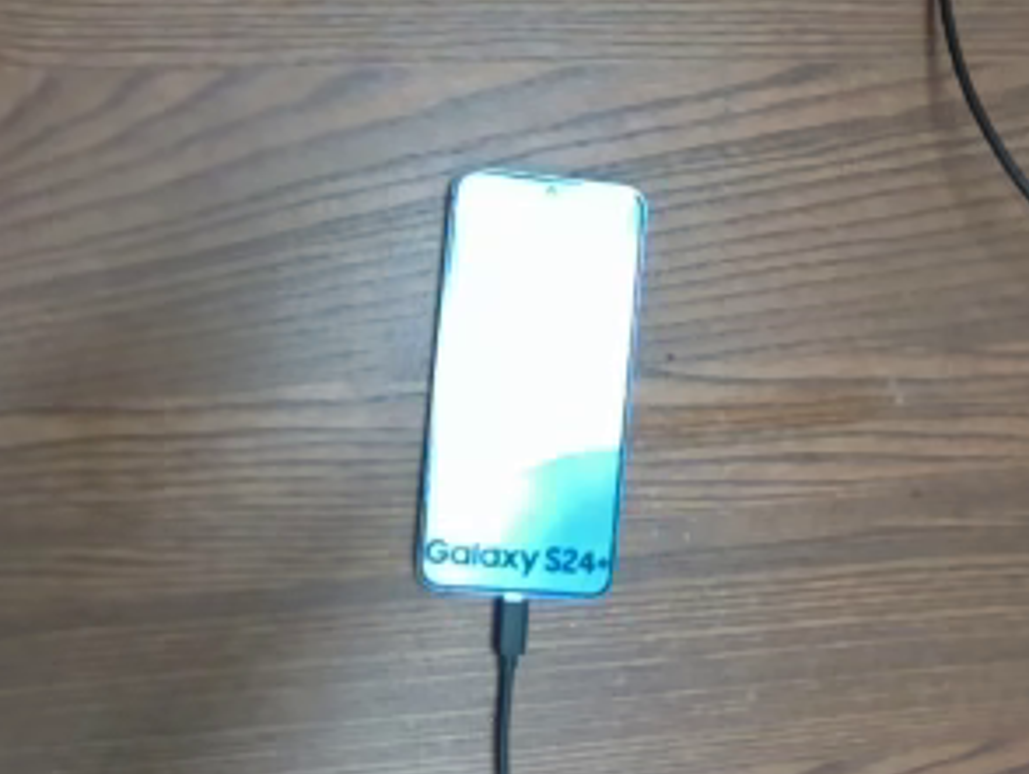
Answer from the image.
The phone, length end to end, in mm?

157 millimeters

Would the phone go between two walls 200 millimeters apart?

Yes

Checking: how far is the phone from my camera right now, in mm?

435 millimeters

